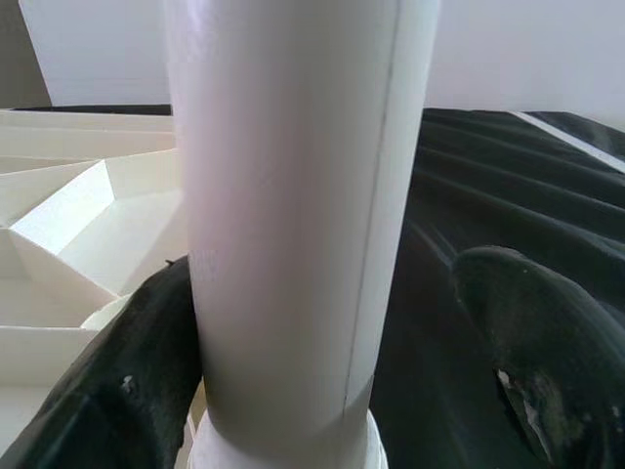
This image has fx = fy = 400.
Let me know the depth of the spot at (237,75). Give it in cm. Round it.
5
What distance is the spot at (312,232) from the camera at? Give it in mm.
57
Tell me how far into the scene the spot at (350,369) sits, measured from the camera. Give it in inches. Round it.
3
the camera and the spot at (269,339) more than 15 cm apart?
no
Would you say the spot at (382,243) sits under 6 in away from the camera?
yes
